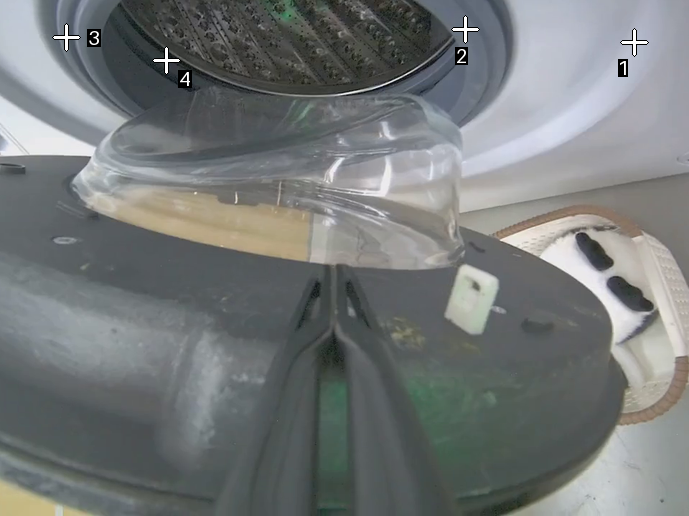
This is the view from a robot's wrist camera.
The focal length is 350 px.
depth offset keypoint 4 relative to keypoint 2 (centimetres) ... 13.1
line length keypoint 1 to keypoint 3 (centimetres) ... 35.7
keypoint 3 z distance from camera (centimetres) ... 21.4
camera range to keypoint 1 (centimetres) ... 21.0
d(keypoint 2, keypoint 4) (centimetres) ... 29.3
